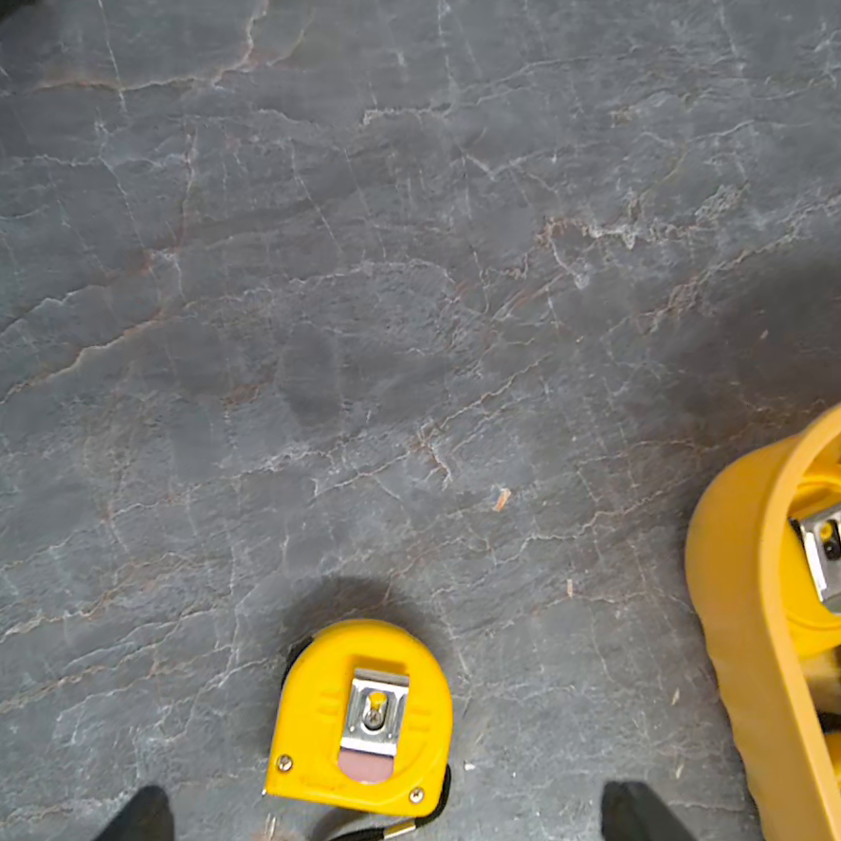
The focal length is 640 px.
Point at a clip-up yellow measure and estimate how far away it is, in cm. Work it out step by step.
Location: (363, 731)
Edges: (281, 700), (451, 730)
Span in the image = sqrt((451 - 281)**2 + (730 - 700)**2) = 173 px
Physical span ~ 5.6 cm
Depth = focal length * physical span / span in the image = 640 * 5.6 / 173 = 20.7 cm
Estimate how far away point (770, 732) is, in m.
0.19
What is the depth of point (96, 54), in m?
0.24
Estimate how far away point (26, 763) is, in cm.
21.8
